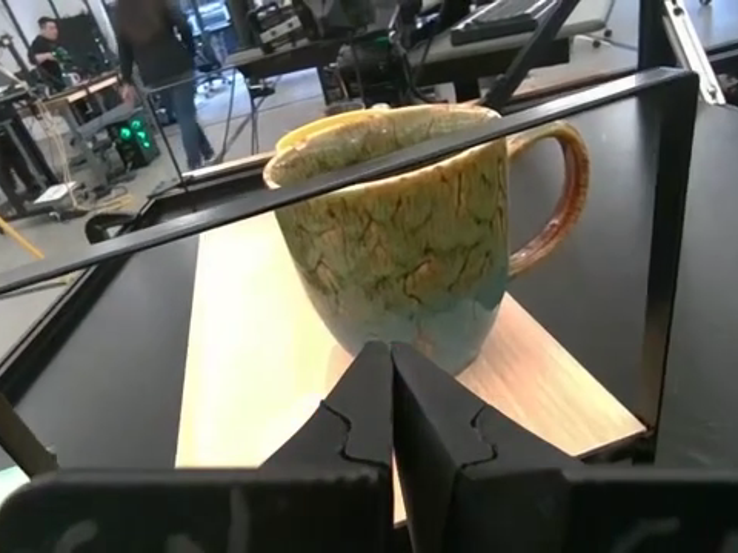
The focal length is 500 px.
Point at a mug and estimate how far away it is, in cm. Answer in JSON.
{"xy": [406, 261], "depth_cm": 18.1}
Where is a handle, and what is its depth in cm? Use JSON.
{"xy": [577, 158], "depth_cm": 21.1}
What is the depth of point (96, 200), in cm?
442.9
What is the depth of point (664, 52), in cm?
63.9
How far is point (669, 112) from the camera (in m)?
0.128
